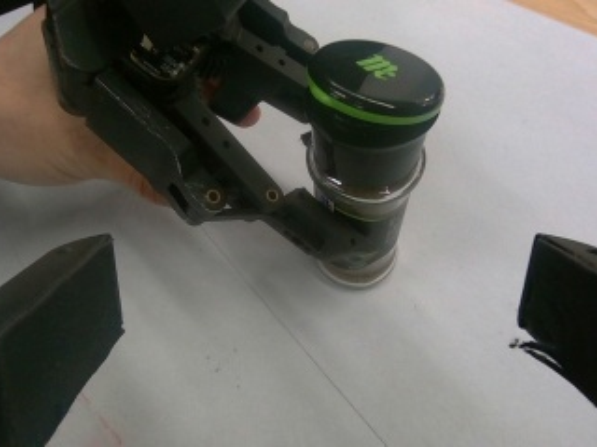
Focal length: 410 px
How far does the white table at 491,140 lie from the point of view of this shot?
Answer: about 24.7 cm
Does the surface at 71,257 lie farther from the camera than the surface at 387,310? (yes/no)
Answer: no
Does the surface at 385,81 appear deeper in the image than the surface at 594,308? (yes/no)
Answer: yes
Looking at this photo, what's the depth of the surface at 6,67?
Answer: about 14.4 cm
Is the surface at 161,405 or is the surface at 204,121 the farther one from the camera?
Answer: the surface at 161,405
